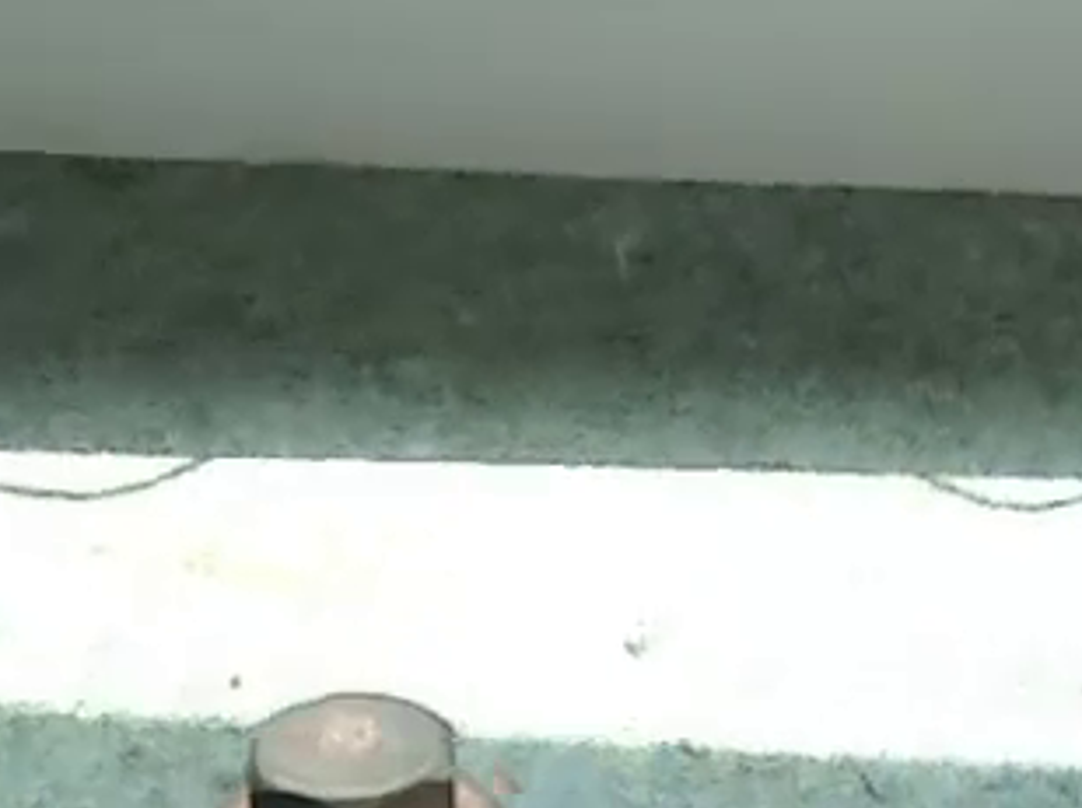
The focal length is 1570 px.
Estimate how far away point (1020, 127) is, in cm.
48.1
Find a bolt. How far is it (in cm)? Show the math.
Location: (355, 799)
Edge pixels: (250, 790), (453, 790)
Size in pixels = 453 - 250 = 203 px
Actual size: about 1.4 cm
Depth = focal length * actual size / size in pixels = 1570 * 1.4 / 203 = 10.8 cm
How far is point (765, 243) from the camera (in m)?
0.472
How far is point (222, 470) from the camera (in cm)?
40.3
